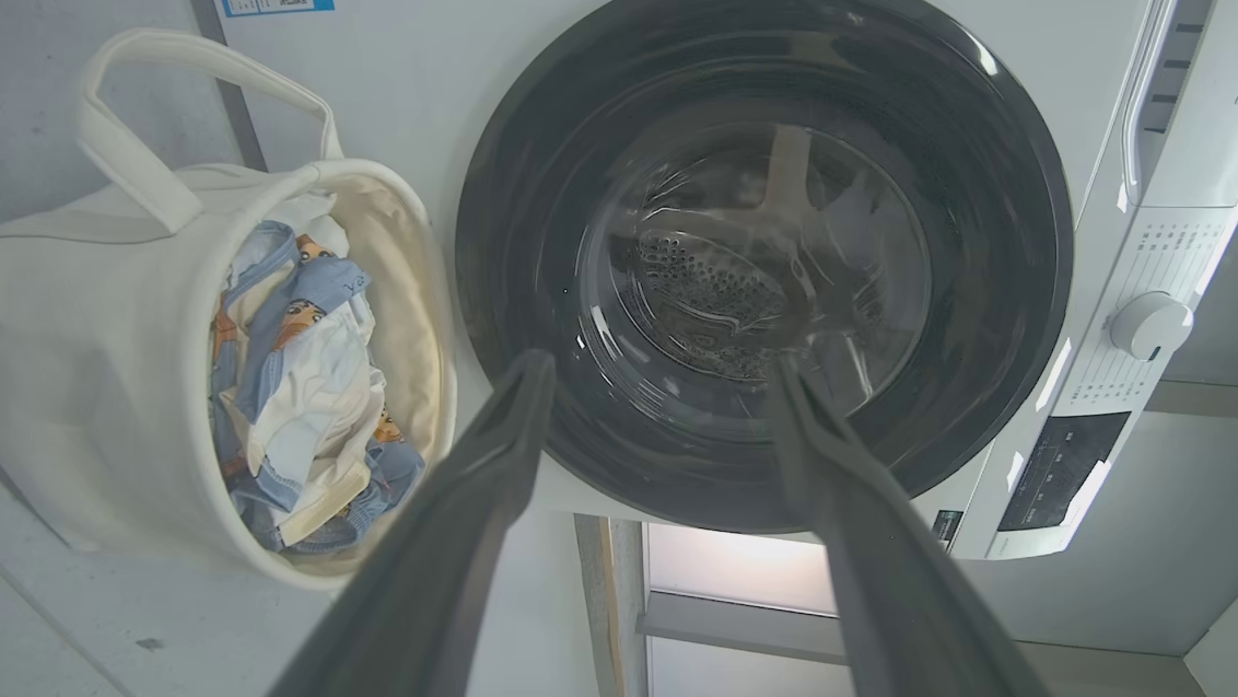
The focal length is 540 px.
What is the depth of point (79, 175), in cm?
35.7
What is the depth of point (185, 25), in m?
0.43
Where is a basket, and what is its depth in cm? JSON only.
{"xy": [77, 364], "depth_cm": 26.6}
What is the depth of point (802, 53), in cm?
35.4
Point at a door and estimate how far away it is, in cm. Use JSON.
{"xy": [1005, 256], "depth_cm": 39.5}
